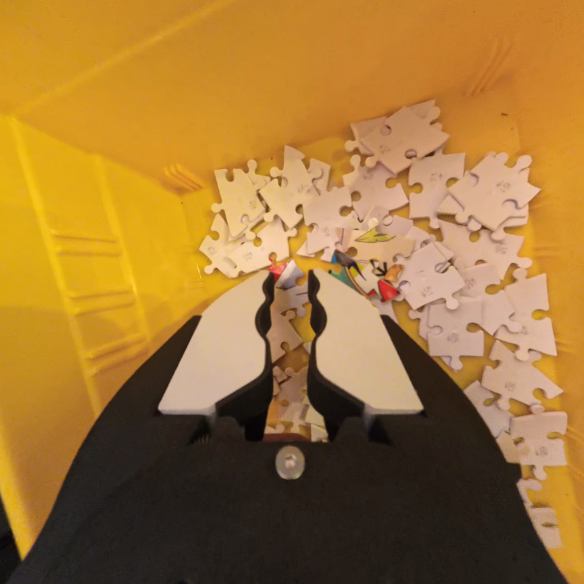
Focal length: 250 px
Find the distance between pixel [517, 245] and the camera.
About 120 mm.
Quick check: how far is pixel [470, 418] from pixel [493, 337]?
About 93 mm.
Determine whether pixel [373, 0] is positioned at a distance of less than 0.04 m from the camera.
Nope.
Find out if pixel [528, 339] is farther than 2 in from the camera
Yep.
